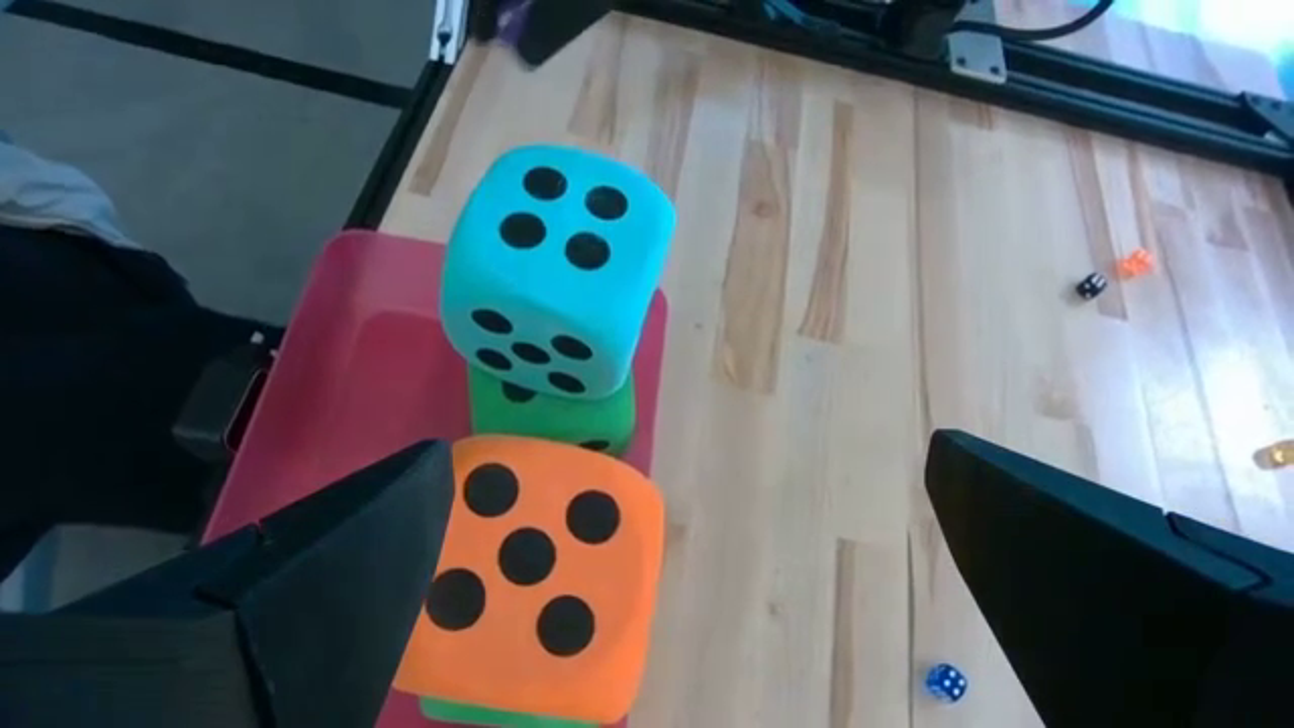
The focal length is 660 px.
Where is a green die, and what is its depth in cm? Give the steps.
Location: (591, 423)
Edges: (472, 406), (633, 415)
Span in pixels = √((633 − 472)² + (415 − 406)²) = 161 px
Physical span ≈ 7.6 cm
Depth = focal length × physical span / span in pixels = 660 × 7.6 / 161 = 31.2 cm
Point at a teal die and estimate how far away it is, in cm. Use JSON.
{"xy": [563, 231], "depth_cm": 25.1}
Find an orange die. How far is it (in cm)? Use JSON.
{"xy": [532, 629], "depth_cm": 18.8}
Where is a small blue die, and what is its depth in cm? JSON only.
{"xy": [945, 680], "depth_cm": 34.6}
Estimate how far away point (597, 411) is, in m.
0.31
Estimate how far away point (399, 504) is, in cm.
8.7
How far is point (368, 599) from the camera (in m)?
0.08
